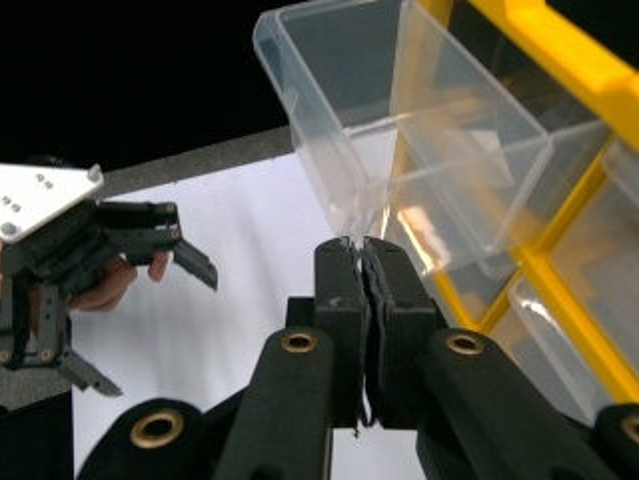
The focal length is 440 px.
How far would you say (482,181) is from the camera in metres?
0.154

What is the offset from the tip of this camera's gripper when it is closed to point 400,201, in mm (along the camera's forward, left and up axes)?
(35, -20, 20)

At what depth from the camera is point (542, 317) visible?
0.703ft

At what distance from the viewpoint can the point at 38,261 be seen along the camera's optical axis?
0.268 metres

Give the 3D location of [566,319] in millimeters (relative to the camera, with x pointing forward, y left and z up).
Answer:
(200, -113, -36)

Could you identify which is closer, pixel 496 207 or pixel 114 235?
pixel 496 207

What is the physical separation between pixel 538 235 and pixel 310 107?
123 millimetres

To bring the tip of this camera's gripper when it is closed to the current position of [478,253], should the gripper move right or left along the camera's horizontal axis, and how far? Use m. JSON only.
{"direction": "right", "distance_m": 0.067}

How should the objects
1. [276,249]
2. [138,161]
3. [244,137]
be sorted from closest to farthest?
[276,249]
[138,161]
[244,137]

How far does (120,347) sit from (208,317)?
0.086 m

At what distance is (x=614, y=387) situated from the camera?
0.182m

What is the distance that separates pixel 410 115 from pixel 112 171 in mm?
1199

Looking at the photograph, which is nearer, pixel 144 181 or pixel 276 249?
pixel 276 249

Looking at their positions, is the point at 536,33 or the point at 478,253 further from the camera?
the point at 478,253

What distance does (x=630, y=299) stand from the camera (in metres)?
0.171

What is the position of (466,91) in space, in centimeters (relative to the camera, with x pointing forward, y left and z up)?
(19.3, -6.5, 6.6)

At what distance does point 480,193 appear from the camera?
0.529ft

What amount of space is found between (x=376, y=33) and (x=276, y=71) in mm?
67

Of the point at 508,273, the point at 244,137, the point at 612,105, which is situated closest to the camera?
the point at 612,105

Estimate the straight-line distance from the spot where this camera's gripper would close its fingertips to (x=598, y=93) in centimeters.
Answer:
10.7

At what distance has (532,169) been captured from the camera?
0.522ft

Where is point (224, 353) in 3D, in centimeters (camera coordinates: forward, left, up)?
(40.9, 9.0, -10.7)

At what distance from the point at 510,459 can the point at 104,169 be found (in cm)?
136.6

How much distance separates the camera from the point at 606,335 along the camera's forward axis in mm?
188

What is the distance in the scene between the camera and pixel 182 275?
45.5 cm

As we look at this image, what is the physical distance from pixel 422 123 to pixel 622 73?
11.0cm

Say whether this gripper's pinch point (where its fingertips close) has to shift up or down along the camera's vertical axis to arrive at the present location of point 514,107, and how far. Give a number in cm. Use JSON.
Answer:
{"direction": "up", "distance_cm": 5.8}
